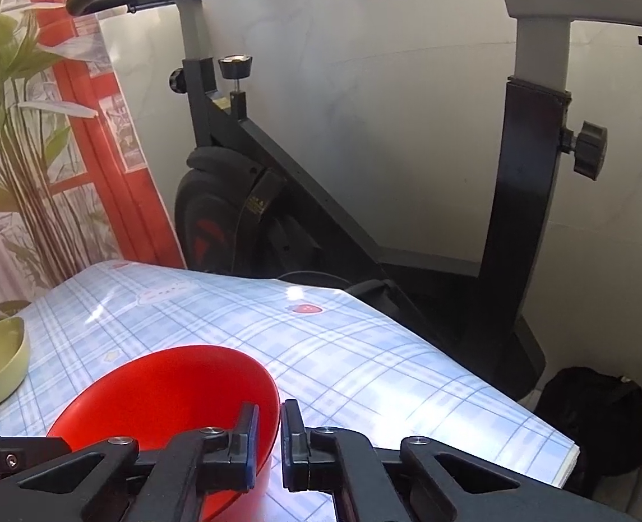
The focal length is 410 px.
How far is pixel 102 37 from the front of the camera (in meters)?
0.61

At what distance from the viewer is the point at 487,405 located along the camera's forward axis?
7.63 inches

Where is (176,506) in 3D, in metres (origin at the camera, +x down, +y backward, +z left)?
(0.039, -0.056, 0.022)

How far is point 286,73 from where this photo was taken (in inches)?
36.52

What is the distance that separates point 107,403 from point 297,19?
0.90 meters

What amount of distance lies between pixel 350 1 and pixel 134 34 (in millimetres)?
580

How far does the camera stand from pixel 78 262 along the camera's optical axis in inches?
26.04

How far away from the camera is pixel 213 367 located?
18.4 centimetres

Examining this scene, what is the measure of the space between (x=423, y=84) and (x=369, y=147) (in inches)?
7.73

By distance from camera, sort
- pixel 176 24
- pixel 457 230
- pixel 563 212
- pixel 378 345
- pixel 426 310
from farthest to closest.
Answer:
1. pixel 176 24
2. pixel 457 230
3. pixel 563 212
4. pixel 426 310
5. pixel 378 345

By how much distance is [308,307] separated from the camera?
34.4cm

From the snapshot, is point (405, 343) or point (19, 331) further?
point (19, 331)

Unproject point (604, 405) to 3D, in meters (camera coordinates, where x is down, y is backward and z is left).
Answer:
(0.230, -0.587, -0.513)

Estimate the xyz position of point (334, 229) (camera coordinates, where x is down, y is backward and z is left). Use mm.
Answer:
(-48, -630, -20)

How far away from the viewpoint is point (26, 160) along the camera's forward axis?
56.4 centimetres

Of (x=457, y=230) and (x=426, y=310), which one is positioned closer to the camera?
(x=426, y=310)

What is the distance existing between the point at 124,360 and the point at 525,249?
40.1 centimetres

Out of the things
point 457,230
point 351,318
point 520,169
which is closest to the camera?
point 351,318

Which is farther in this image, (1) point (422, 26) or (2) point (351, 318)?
(1) point (422, 26)

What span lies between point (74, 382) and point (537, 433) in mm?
319

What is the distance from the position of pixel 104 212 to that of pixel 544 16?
2.333 ft

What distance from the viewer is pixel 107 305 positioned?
39.7 centimetres

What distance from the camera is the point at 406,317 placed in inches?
18.90
